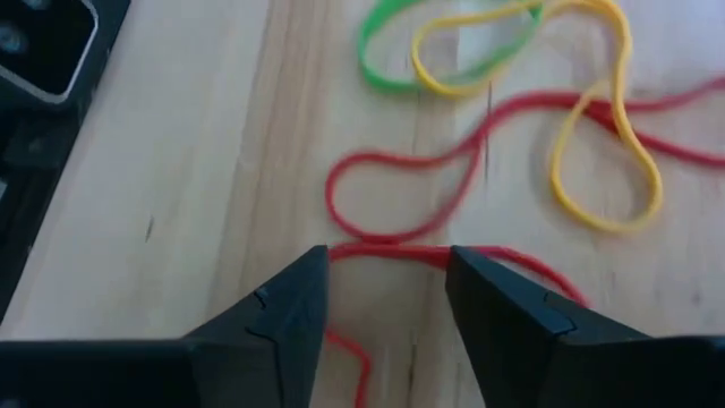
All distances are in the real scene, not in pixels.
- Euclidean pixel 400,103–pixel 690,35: 9.0 centimeters
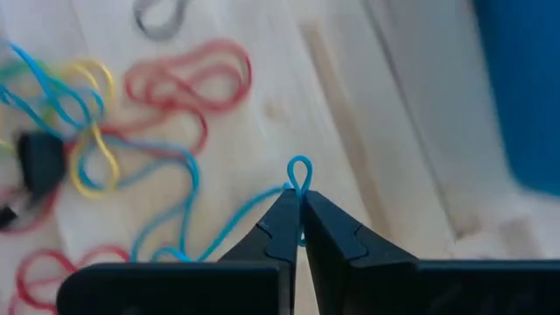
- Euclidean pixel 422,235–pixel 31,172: 22.2 centimeters
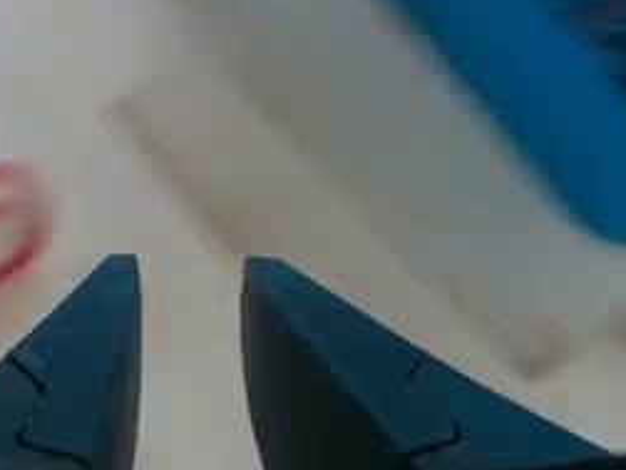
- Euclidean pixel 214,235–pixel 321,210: 3.5 centimeters
